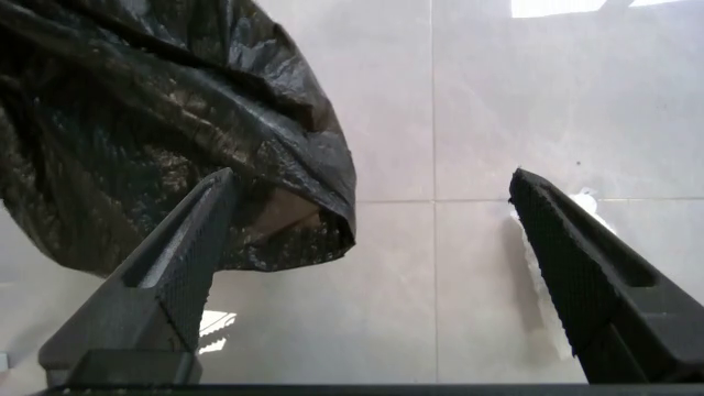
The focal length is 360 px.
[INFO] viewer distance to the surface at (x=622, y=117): 0.43 meters
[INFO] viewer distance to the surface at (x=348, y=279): 0.49 meters
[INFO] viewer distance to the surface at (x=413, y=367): 0.47 meters
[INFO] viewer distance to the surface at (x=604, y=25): 0.44 meters
